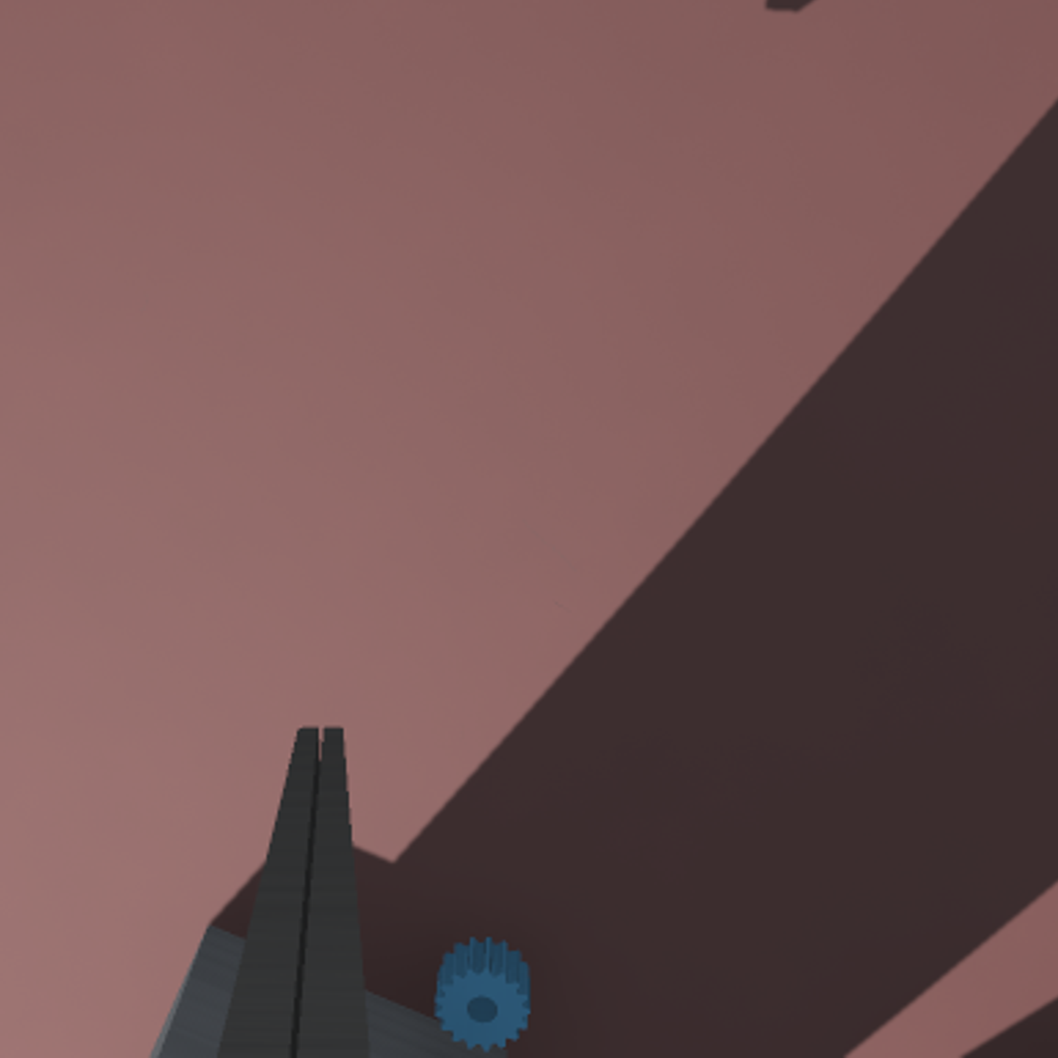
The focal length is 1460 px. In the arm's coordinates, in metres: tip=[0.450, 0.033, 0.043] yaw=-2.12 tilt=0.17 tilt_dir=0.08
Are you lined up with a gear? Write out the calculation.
Gear: at (482, 993)
Going straight down, the gripper lands at: (419, 442)
Gap right in the picture ~ 0.015 m
Gap up in the picture ~ -0.126 m
Picture right, in the arm's axes = (cos(yaw), sin(yaw)) = (cos(-2.12), sin(-2.12)) = (-0.522, -0.853)
Picture up, in the arm's axes = (-sin(yaw), cos(yaw)) = (0.853, -0.522)
Move = gap right * picture right + gap up * picture up = 0.015 * (-0.522, -0.853) + (-0.126) * (0.853, -0.522) = (-0.115, 0.053) m
Target = tip + move = (0.450, 0.033) + (-0.115, 0.053) = (0.335, 0.086) m
Distance to move = sqrt((-0.115)**2 + 0.053**2) = 0.127 m
Lined up (within 0.02 m)? 0.127 >= 0.02, so no
